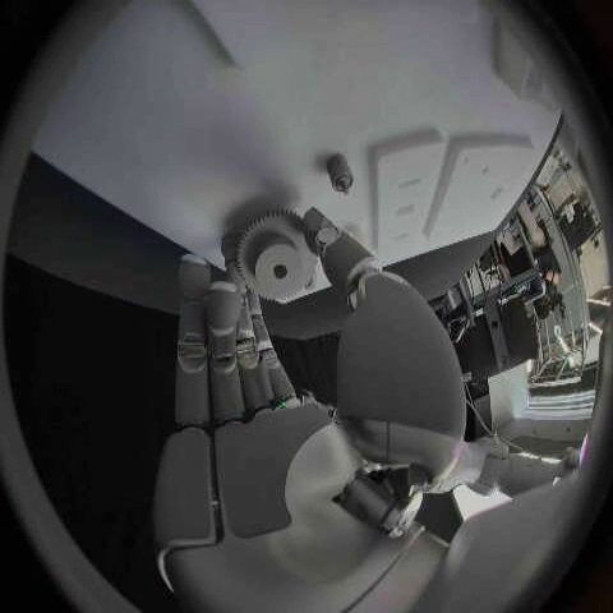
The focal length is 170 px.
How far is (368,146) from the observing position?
85 millimetres

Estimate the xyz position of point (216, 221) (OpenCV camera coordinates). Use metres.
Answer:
(-0.066, -0.053, 0.118)

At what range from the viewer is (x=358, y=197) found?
0.397 ft

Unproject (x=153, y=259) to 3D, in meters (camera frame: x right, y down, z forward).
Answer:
(-0.152, -0.038, 0.137)

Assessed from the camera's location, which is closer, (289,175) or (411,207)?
(289,175)

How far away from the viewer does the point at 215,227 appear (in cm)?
12.3

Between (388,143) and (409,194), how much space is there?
4.7 centimetres

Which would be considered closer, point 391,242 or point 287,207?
point 287,207

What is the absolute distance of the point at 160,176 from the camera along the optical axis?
2.88 inches

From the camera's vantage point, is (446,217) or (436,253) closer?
(446,217)

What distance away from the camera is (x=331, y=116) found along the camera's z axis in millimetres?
69

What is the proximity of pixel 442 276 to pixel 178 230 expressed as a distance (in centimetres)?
48.5

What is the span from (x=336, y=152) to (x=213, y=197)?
3.29 inches

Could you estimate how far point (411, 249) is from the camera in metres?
0.20

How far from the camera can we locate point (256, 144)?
0.08m

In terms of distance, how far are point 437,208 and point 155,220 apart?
0.812ft

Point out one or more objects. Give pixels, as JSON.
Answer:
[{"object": "gear", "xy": [280, 262]}]

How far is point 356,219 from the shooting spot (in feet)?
0.47
